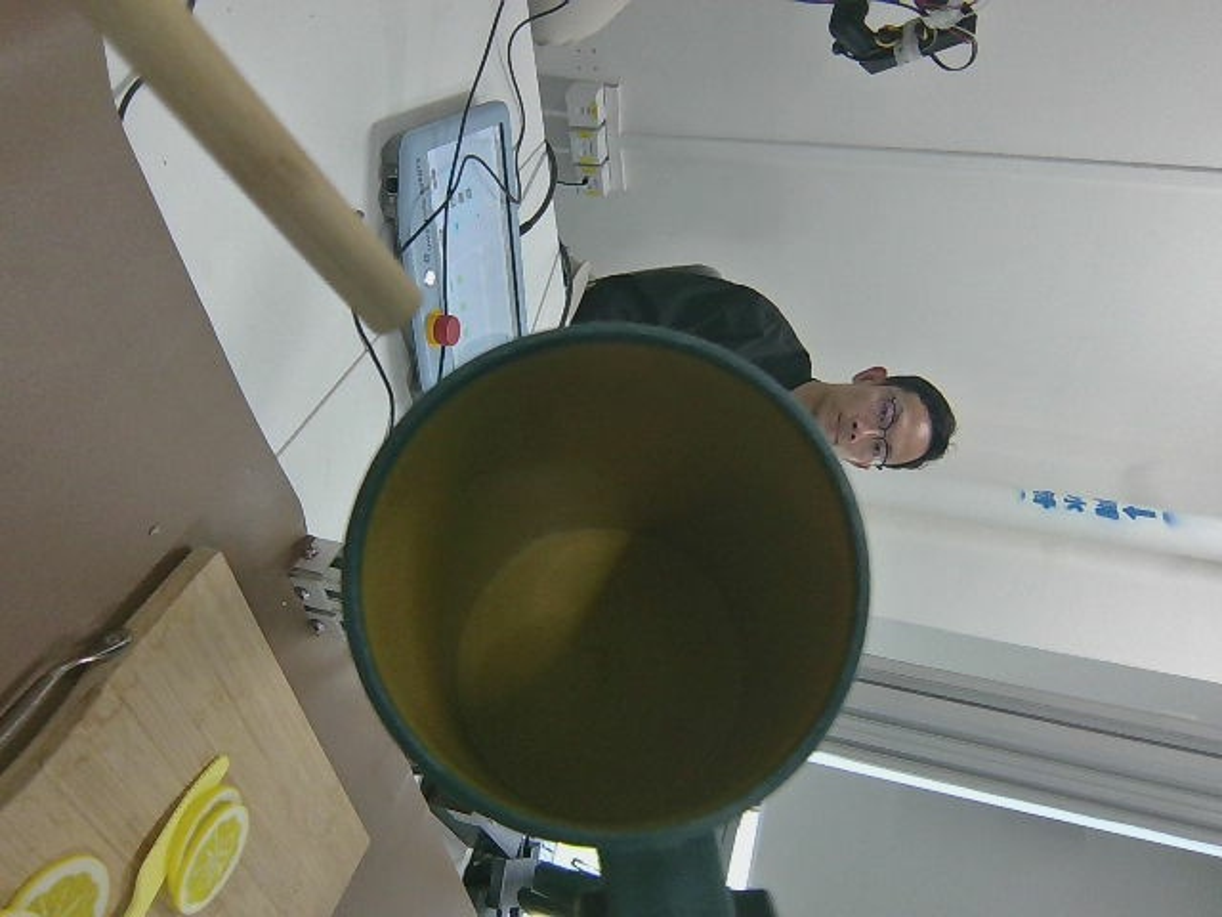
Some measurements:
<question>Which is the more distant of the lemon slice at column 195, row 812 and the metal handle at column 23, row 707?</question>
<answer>The lemon slice is more distant.</answer>
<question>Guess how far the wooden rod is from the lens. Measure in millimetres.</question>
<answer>Roughly 100 mm.</answer>
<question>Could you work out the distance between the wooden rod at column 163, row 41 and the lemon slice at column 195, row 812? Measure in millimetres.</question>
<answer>It's about 464 mm.</answer>
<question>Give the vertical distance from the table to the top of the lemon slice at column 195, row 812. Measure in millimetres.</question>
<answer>It reaches 28 mm.</answer>
